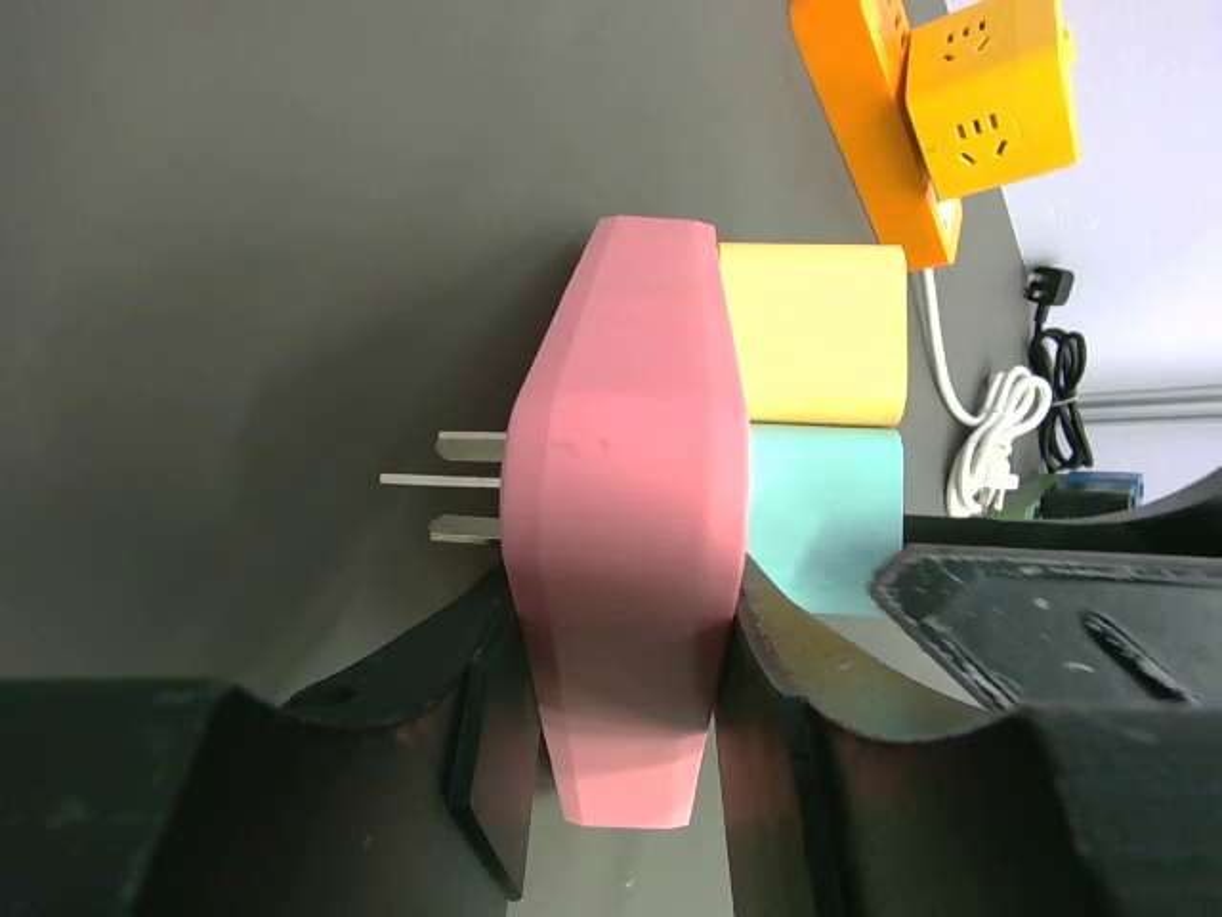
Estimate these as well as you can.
Quick one: the pink socket block located at <625, 449> narrower than 2.2 in?
a. No
b. Yes
b
Select up or down. In the frame, which way is the yellow plug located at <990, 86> from the pink socket block located at <625, 449>?
a. up
b. down
a
With the yellow plug as the destination, does the pink socket block located at <625, 449> travel closer to the camera or farther from the camera?
a. farther
b. closer
a
